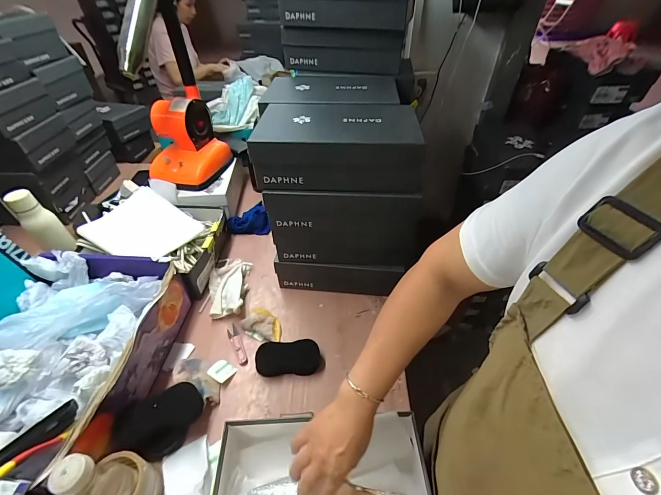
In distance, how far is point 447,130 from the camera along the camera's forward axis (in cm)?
117.9

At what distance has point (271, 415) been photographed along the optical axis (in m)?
0.58

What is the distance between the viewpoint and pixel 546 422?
21.7 cm

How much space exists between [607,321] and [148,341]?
0.64m

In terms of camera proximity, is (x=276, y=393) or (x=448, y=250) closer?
(x=448, y=250)

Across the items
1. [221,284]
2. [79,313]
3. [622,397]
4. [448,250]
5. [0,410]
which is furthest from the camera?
[221,284]

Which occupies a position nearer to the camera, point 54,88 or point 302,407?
point 302,407

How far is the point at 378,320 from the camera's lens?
42.3 centimetres

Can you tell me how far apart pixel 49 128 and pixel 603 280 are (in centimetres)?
119.5

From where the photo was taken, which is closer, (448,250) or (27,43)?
(448,250)

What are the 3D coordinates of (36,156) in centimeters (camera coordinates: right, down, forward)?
(-76.2, -23.7, 82.9)

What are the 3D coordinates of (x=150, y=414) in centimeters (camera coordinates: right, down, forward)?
(-29.4, 27.3, 52.3)

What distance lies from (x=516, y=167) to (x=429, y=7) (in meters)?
0.61

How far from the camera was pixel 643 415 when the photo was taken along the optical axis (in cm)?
17.5

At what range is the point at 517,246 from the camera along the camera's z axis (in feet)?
0.93

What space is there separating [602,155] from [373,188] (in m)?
0.38

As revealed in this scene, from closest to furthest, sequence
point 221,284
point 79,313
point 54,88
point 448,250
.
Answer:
point 448,250, point 79,313, point 221,284, point 54,88

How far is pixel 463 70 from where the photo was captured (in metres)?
0.99

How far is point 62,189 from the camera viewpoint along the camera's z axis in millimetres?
927

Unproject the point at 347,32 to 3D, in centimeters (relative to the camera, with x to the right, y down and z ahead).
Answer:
(3.9, -49.2, 73.0)

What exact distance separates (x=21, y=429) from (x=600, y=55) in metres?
1.66

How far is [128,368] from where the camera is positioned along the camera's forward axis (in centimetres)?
53.3

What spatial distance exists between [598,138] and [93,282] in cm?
82.2
